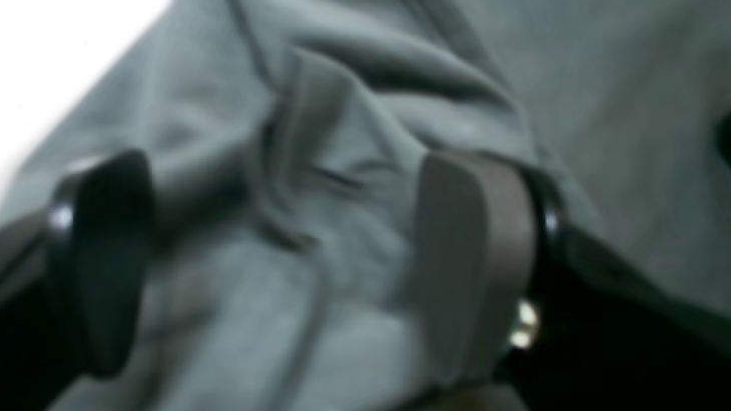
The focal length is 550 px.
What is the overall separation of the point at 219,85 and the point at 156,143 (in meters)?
0.020

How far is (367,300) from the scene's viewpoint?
12.5 centimetres

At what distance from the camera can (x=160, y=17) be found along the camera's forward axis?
143 mm

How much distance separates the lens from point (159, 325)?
11.5cm

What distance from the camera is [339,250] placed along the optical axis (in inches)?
4.91

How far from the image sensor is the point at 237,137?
0.121m

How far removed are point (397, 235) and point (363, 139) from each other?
2.3cm

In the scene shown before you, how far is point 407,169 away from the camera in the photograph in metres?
0.125

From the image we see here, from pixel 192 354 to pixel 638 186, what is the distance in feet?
0.386

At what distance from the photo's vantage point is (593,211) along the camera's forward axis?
145mm

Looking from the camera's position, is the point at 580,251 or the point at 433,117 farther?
the point at 433,117

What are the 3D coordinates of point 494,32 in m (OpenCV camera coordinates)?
(0.032, -0.043, 0.144)

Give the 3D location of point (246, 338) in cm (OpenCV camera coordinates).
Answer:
(-2.6, 2.9, 11.6)

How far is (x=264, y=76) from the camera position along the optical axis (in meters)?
0.125

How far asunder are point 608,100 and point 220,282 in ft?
0.357

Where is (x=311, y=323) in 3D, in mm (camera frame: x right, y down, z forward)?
(-12, 26, 120)

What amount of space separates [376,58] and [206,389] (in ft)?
0.276

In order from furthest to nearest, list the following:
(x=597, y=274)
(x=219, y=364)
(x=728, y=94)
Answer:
1. (x=728, y=94)
2. (x=219, y=364)
3. (x=597, y=274)

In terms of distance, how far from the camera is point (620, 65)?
15.4 centimetres

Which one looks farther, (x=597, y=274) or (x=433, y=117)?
(x=433, y=117)

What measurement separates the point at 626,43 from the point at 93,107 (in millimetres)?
143

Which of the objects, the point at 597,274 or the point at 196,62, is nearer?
the point at 597,274

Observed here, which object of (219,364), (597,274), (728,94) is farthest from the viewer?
(728,94)
